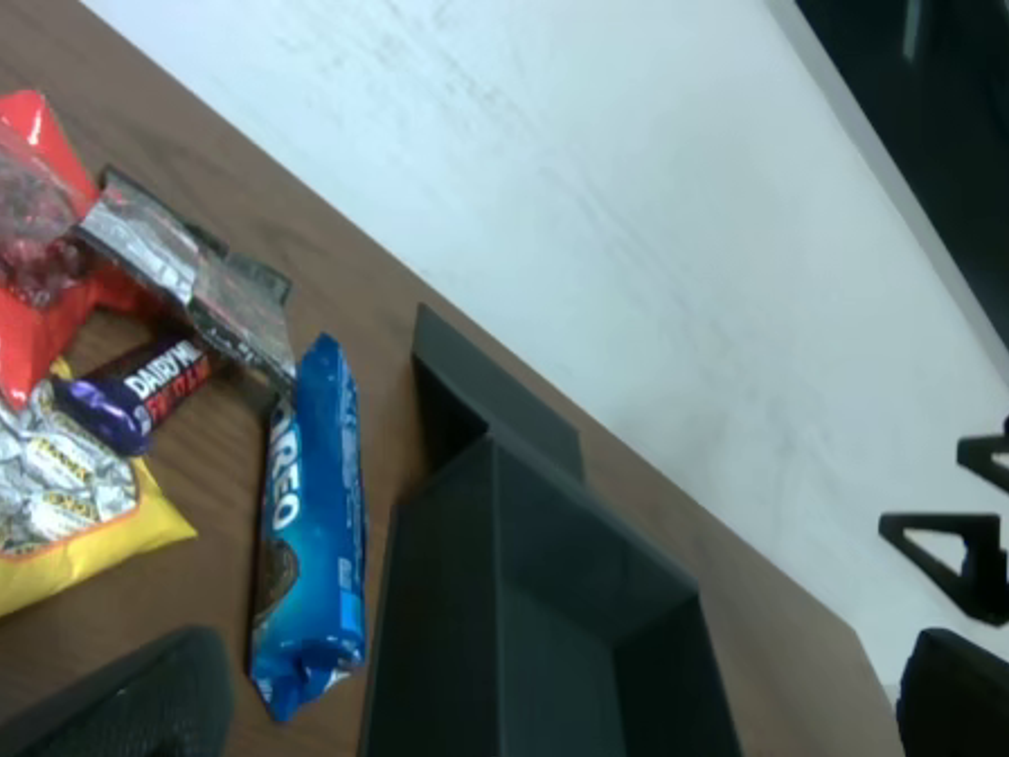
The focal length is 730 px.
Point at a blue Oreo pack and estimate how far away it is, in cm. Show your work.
Location: (307, 640)
Endpoints: (262, 527), (365, 529)
Size in pixels = √((365 − 262)² + (529 − 527)²) = 103 px
Actual size ≈ 4.3 cm
Depth = focal length × actual size / size in pixels = 730 × 4.3 / 103 = 30.5 cm
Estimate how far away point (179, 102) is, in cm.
50.3
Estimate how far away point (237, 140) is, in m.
0.534
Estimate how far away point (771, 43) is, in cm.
60.8
